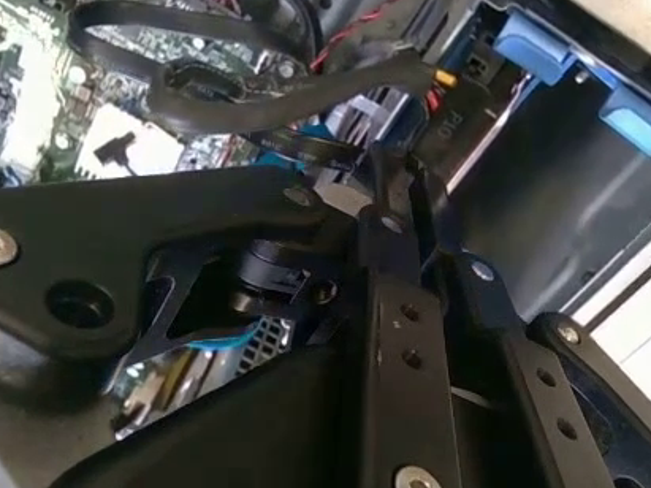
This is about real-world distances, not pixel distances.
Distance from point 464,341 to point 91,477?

approx. 7 cm

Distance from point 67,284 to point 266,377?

approx. 3 cm

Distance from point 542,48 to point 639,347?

approx. 28 cm

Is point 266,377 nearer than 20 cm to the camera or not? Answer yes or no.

yes

